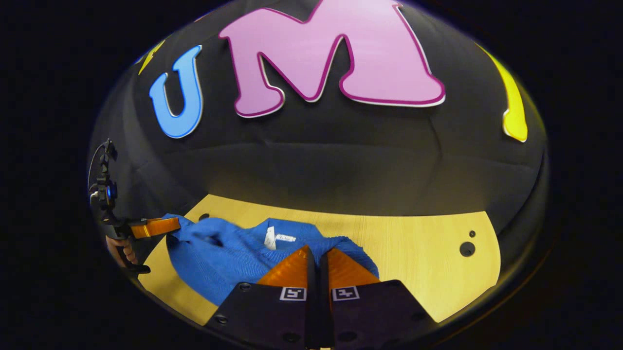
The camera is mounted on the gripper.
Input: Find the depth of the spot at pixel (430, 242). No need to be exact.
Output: 0.27 m.
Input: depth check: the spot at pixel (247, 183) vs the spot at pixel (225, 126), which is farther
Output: The spot at pixel (247, 183).
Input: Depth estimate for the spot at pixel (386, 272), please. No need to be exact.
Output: 0.24 m.
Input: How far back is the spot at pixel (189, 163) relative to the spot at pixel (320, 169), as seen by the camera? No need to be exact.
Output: 0.12 m.
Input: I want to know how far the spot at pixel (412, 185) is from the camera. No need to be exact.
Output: 0.30 m.
